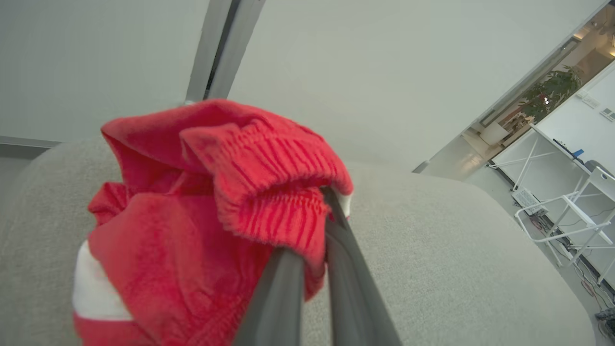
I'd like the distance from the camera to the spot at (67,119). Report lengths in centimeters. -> 41.2
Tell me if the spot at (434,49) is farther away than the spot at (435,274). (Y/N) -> Y
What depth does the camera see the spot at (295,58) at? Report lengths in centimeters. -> 48.3
